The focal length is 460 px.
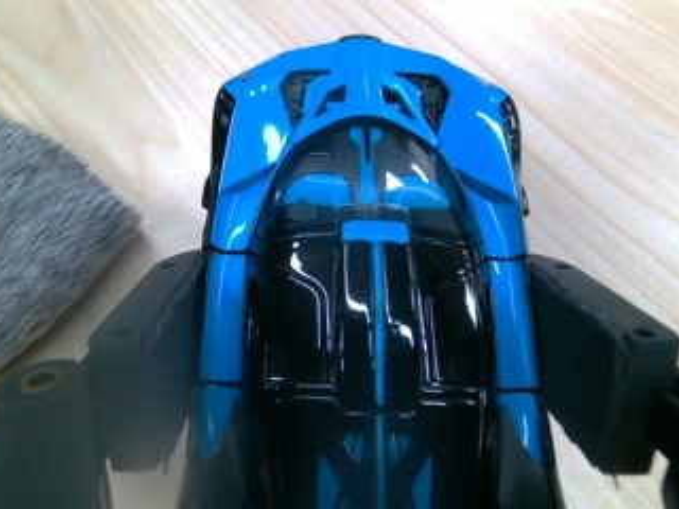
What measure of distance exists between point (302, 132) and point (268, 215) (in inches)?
0.69

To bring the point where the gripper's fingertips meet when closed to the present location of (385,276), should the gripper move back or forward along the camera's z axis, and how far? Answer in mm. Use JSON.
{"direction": "back", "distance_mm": 33}

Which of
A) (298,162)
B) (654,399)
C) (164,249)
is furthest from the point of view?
(164,249)

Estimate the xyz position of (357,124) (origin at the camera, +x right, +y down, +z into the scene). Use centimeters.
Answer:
(0.3, -2.5, 8.9)

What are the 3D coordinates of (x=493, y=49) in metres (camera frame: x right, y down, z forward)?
(0.061, -0.082, 0.187)

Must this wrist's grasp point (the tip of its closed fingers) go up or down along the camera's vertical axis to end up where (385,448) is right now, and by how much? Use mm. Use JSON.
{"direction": "down", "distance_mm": 25}

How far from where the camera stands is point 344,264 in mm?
80

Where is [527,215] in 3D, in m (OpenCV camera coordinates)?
(0.063, -0.013, 0.158)

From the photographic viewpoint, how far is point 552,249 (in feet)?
0.508

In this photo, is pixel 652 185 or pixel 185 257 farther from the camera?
pixel 652 185

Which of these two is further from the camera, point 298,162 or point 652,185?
point 652,185

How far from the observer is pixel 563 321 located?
0.076 metres

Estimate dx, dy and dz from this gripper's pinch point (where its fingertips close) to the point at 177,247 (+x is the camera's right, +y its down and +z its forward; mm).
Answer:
(-59, -9, 43)

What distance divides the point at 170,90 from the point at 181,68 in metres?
0.011

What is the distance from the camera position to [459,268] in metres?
0.082

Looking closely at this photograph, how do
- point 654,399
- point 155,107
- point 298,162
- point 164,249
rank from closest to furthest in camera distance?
1. point 654,399
2. point 298,162
3. point 164,249
4. point 155,107

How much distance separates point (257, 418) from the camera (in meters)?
0.075

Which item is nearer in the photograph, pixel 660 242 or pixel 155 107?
pixel 660 242

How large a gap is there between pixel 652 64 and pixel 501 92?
13.3 cm

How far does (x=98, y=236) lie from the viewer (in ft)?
0.459

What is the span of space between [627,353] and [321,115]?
63 millimetres

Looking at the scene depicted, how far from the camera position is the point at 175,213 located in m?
0.160

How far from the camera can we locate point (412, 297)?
79mm

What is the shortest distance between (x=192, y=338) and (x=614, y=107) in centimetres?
17.6

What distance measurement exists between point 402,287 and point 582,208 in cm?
11.0

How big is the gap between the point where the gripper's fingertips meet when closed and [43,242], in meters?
0.096

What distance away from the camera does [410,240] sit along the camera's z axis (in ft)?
0.268
